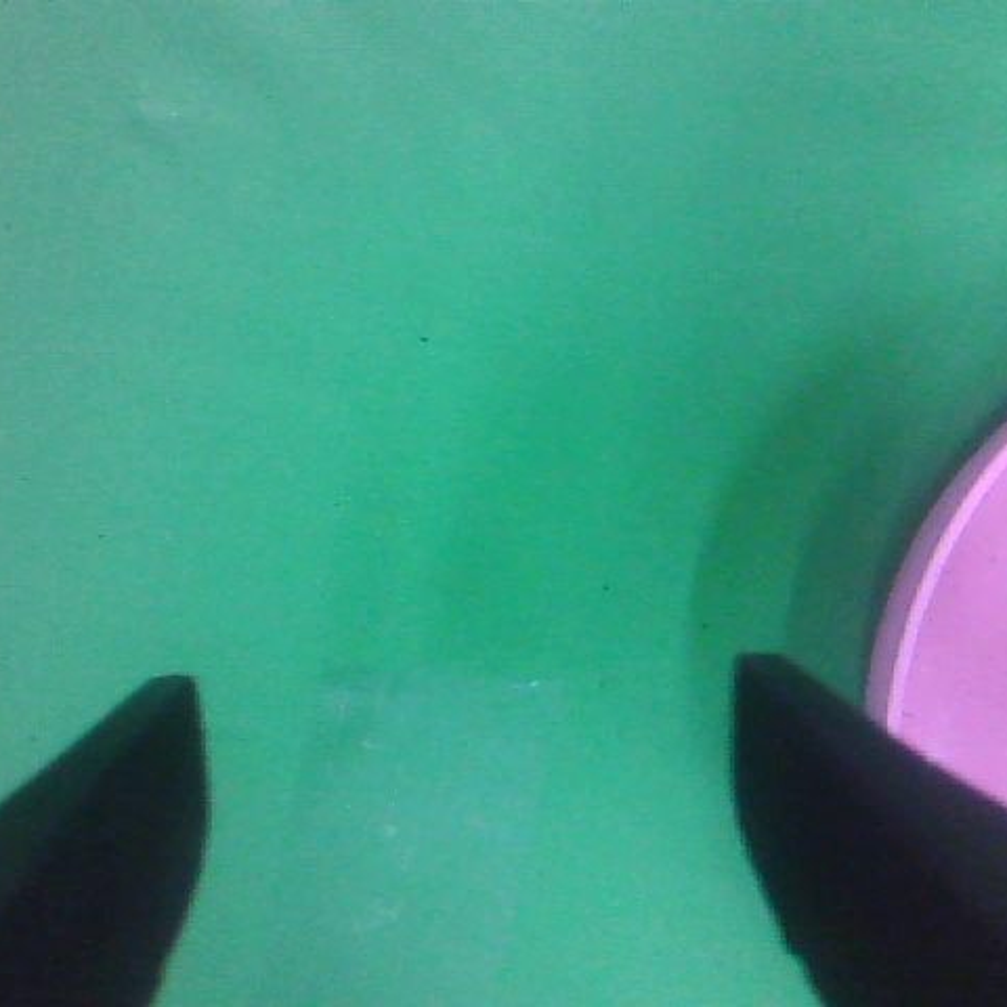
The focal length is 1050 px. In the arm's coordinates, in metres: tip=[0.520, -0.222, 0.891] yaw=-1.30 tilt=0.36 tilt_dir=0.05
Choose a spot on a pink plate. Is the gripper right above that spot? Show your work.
Pink plate: pixel (999, 649)
Going straight down, the gripper lands at: (394, 589)
Error right in the picture ≈ 0.143 m
Error up in the picture ≈ -0.013 m
Picture right, in the arm's axes = (cos(yaw), sin(yaw)) = (cos(-1.30), sin(-1.30)) = (0.267, -0.964)
Picture up, in the arm's axes = (-sin(yaw), cos(yaw)) = (0.964, 0.267)
Move = error right * picture right + error up * picture up = 0.143 * (0.267, -0.964) + (-0.013) * (0.964, 0.267) = (0.026, -0.141) m
Goal = tip + move = (0.520, -0.222) + (0.026, -0.141) = (0.546, -0.363) m
Distance to move = sqrt(0.026^2 + (-0.141)^2) = 0.143 m
Lined up (within 0.02 m)? 0.143 >= 0.02, so no
